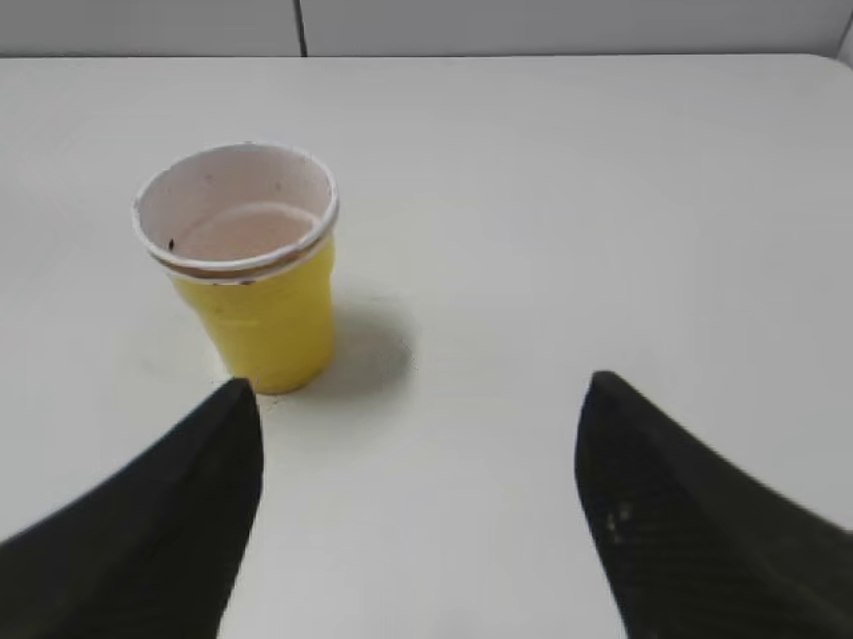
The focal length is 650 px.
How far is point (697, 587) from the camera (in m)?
0.077
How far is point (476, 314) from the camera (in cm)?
30.1
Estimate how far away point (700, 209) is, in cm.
34.9
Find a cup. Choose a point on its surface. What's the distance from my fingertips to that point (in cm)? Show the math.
Where the fingertips would meet: at (423, 432), depth ≈ 12.1 cm
Cup: at (237, 218), depth ≈ 26.9 cm
Ahead = object depth − fingertip depth = 26.9 − 12.1 = 14.8 cm
Right of the fingertips ≈ -7.7 cm
Down from the fingertips ≈ -5.7 cm
Straight-line distance = √(ahead² + right² + down²) = √(14.8² + (-7.7)² + (-5.7)²) = 17.6 cm
